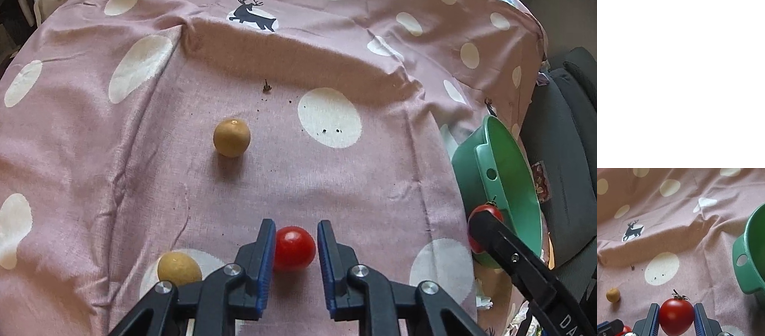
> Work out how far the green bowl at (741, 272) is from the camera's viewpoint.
0.133 meters
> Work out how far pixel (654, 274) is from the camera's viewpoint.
0.270 meters
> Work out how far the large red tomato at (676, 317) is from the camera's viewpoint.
0.102 meters
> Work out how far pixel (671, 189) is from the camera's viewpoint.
0.455 meters
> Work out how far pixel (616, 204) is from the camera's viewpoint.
0.551 meters
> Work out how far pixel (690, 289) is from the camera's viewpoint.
0.223 meters
